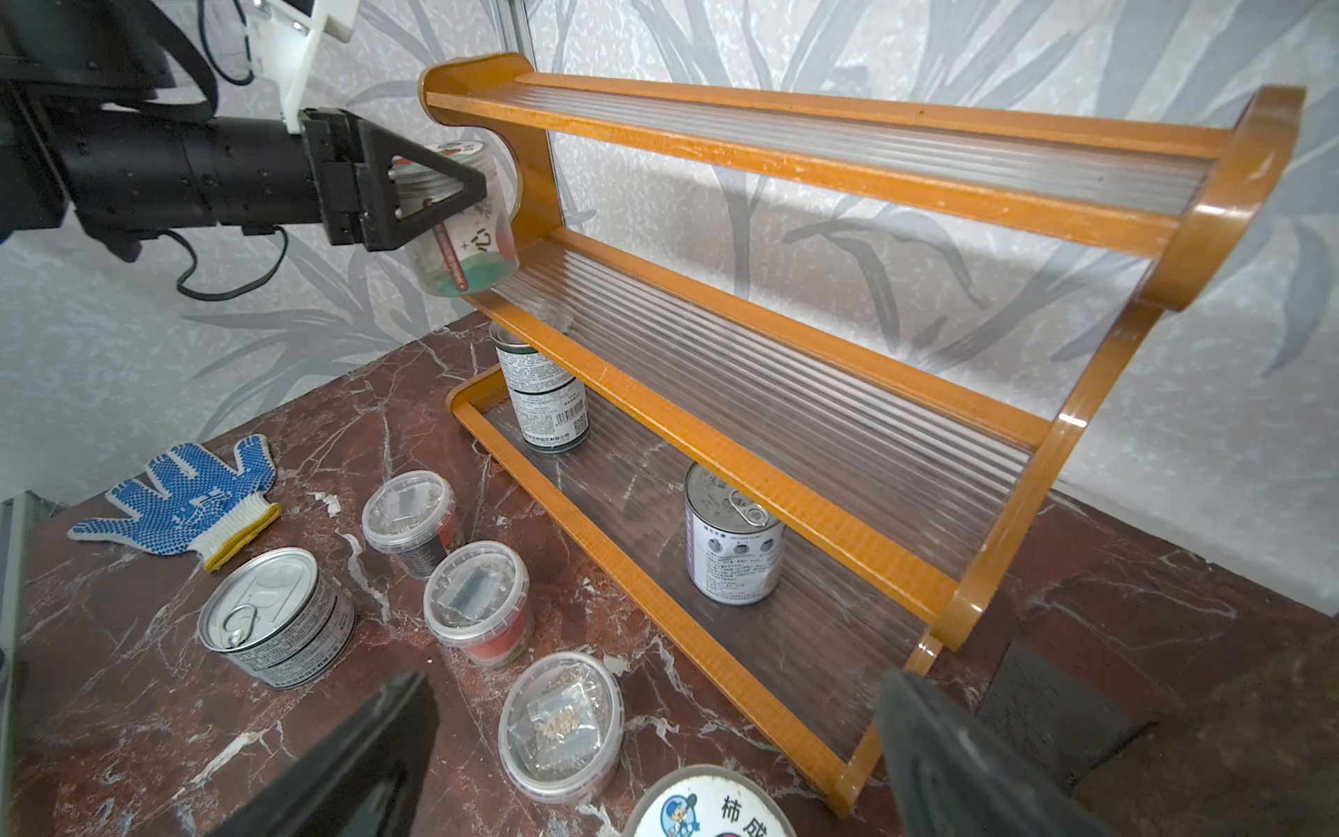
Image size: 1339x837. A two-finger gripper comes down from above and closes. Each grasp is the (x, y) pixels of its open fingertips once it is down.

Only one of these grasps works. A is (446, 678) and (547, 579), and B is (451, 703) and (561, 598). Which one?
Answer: A

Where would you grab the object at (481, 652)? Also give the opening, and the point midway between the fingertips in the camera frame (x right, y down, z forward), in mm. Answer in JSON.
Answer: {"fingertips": [[430, 657], [541, 572]], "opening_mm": 90, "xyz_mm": [-122, 132, 349]}

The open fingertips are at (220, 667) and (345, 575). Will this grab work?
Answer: Yes

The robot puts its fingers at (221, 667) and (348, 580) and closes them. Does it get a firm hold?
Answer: Yes

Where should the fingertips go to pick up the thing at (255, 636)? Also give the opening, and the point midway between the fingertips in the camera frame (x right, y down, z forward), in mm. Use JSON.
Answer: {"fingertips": [[223, 676], [338, 568]], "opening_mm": 90, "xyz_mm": [-282, 140, 359]}

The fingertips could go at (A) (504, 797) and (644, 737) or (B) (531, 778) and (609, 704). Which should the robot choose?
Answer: A

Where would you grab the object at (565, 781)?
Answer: [[504, 802], [630, 684]]

